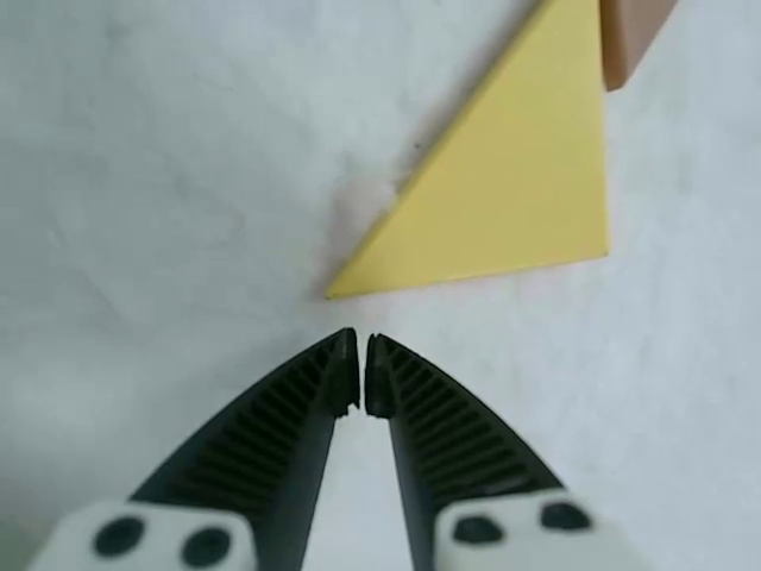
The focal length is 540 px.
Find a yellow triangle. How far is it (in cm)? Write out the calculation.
Pixel: (523, 179)
Edge pixels: (443, 135), (601, 255)
Apparent size = sqrt((601 - 443)**2 + (255 - 135)**2) = 198 px
True size ~ 5.2 cm
Depth = focal length * true size / apparent size = 540 * 5.2 / 198 = 14.2 cm
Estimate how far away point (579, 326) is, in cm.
14.9
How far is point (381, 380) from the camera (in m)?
0.11
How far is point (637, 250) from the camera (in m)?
0.15
